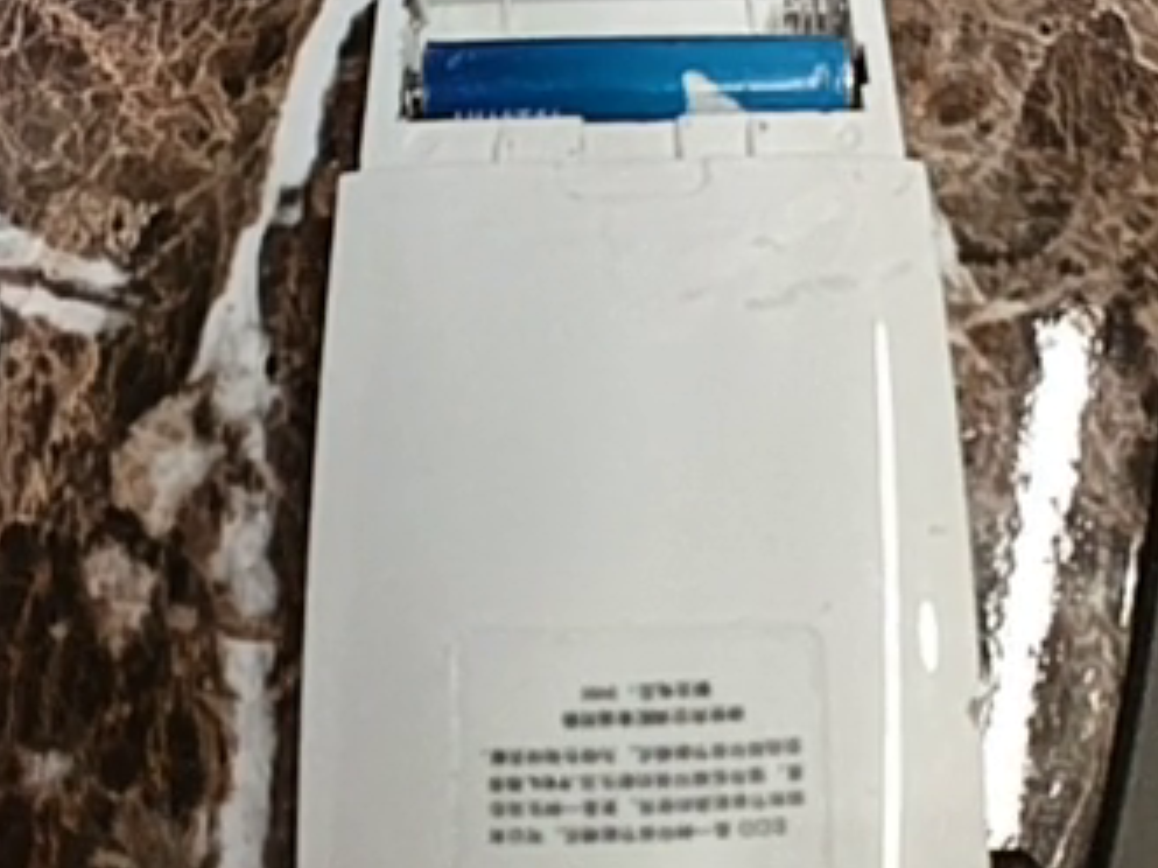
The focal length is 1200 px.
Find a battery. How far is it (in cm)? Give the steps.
Position in the image: (603, 78)
Edges: (420, 84), (851, 74)
Span in the image = sqrt((851 - 420)**2 + (84 - 74)**2) = 431 px
Physical span ~ 4.2 cm
Distance from the camera = focal length * physical span / span in the image = 1200 * 4.2 / 431 = 11.7 cm
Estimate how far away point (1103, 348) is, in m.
0.12
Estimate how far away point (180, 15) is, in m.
0.14
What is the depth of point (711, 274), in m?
0.10
